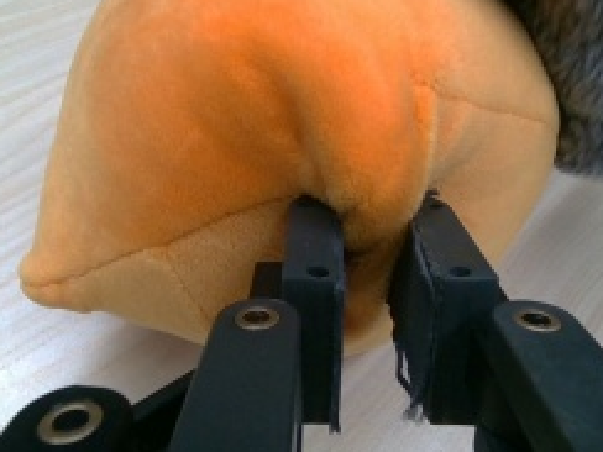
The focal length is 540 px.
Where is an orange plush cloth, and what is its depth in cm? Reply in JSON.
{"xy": [305, 62], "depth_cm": 8.1}
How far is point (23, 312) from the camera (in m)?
0.171
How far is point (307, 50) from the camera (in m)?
0.080
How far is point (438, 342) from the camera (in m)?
0.073
